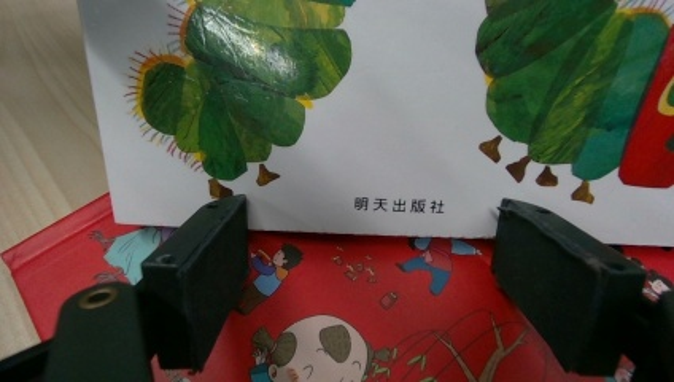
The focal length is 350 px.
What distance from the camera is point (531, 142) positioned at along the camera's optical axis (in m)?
0.084

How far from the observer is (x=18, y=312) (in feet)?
0.341

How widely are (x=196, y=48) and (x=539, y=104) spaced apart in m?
0.083

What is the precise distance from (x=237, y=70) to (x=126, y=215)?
4.9cm

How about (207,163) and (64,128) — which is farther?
(64,128)

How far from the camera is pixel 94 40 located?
82 mm

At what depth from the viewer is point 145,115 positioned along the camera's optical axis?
3.36 inches

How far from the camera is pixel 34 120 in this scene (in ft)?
0.499

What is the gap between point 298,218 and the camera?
8.9 cm

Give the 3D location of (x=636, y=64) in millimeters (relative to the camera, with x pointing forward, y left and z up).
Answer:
(79, -69, 29)

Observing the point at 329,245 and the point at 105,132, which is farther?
the point at 329,245

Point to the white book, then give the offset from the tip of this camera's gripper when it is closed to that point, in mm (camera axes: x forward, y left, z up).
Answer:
[382,102], offset (-30, -2, 28)

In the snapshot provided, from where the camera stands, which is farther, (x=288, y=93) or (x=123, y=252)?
(x=123, y=252)

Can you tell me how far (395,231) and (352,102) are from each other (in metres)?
0.041

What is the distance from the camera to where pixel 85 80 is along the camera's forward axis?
16.8cm

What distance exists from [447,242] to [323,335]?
0.154 ft

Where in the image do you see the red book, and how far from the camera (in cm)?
[444,311], 9.6 cm

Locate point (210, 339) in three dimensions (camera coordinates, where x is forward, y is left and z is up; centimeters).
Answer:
(6.8, 2.5, -3.0)

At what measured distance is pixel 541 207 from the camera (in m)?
0.082
